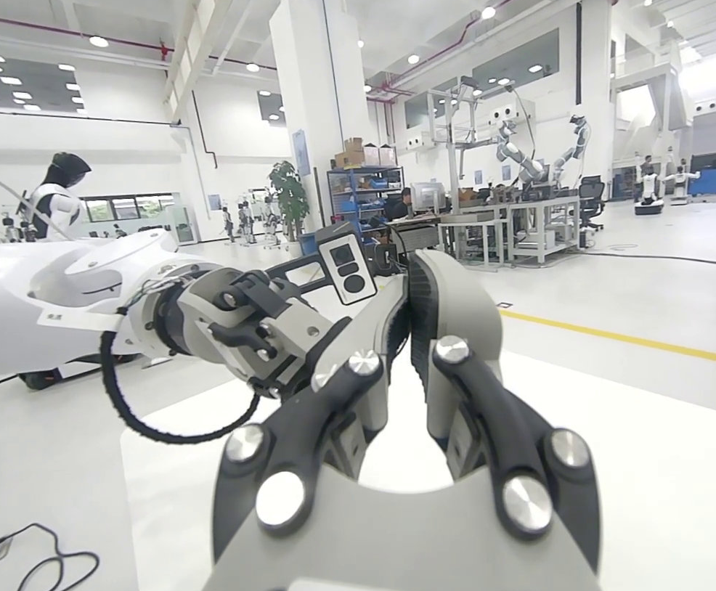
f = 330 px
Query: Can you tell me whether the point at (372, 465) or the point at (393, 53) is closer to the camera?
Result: point at (372, 465)
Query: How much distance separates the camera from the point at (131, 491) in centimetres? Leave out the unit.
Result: 47
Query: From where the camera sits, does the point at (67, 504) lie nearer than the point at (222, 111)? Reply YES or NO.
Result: YES
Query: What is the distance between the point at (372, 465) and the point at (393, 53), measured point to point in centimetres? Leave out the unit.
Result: 780
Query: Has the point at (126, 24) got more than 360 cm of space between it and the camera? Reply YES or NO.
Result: YES
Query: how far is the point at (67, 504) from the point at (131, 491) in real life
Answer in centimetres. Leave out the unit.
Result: 158
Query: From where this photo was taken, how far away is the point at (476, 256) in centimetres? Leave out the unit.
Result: 412
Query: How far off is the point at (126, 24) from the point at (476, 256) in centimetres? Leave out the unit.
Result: 735
